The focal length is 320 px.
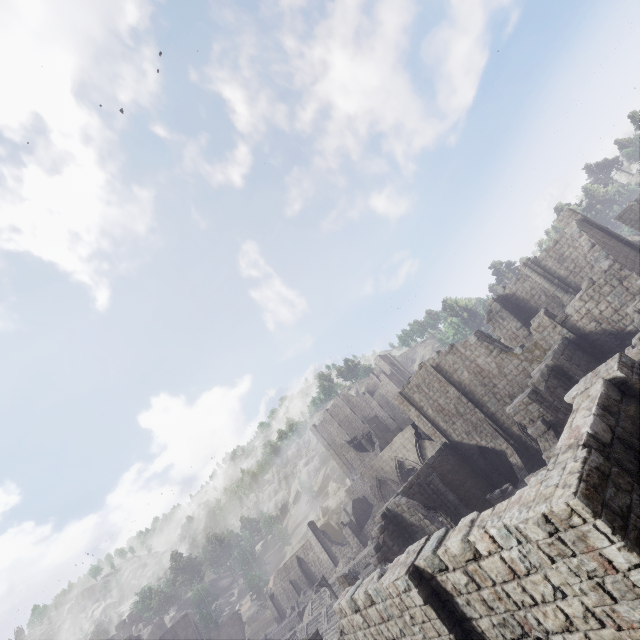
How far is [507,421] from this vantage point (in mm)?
25484

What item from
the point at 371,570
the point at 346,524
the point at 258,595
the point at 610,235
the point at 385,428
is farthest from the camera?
the point at 258,595

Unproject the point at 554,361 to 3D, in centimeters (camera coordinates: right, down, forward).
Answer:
(1262, 223, 1722)

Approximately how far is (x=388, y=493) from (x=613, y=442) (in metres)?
34.9

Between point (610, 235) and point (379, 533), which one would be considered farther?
point (610, 235)

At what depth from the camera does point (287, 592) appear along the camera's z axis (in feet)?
146

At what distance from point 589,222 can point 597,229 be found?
80 cm

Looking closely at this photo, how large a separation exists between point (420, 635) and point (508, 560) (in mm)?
3907

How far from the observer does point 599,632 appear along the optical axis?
508 centimetres

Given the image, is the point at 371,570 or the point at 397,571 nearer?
the point at 397,571

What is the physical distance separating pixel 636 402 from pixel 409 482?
21383 mm

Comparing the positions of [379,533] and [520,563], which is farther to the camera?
[379,533]

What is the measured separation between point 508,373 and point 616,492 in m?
22.2

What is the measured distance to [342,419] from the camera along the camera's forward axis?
6228cm

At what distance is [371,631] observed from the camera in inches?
396

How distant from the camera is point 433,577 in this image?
7.44m

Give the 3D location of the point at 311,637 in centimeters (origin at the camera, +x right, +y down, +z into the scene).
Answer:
(-48, 1777, 1791)

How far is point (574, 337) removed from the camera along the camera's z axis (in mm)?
20594

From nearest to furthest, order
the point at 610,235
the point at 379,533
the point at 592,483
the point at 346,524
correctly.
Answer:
the point at 592,483, the point at 379,533, the point at 610,235, the point at 346,524

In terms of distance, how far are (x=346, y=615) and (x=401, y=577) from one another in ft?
17.0

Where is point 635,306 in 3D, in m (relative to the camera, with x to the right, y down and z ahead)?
(14.84, -0.63, 15.05)

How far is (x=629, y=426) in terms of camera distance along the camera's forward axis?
254 inches

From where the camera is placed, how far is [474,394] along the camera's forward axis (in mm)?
26844
